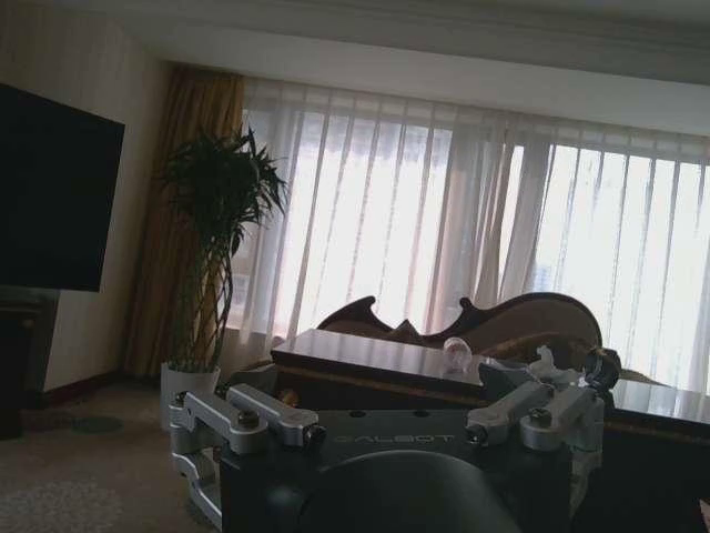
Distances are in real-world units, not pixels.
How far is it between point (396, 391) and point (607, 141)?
2.959 m

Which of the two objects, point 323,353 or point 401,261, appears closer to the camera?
point 323,353

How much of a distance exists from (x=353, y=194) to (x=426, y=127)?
71.6 cm

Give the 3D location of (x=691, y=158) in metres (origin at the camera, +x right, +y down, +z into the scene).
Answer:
(2.347, -0.802, 3.048)

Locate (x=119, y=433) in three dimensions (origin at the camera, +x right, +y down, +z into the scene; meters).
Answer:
(-1.240, 0.838, 2.252)

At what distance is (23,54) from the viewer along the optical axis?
238.3 cm

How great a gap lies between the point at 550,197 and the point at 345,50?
5.754 feet

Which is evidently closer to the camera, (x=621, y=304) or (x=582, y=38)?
(x=582, y=38)

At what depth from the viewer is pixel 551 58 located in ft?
7.284

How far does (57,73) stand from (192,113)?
83.6cm

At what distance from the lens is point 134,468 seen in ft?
6.376

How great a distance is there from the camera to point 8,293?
2.250m

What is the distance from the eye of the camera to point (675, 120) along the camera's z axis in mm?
2670

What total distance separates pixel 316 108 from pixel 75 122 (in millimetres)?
1578

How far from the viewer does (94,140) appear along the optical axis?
222.6 centimetres

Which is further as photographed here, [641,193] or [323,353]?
[641,193]

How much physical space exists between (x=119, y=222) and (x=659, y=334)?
12.219 ft

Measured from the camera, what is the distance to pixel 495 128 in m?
3.115

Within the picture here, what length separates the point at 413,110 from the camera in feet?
10.310

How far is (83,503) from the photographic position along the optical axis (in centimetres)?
163.7

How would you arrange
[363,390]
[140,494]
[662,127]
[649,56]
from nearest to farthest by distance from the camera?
[363,390] < [140,494] < [649,56] < [662,127]

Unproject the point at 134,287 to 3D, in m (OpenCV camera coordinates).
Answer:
(-1.592, 0.105, 3.103)

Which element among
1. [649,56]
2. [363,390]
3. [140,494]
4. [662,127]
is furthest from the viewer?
[662,127]
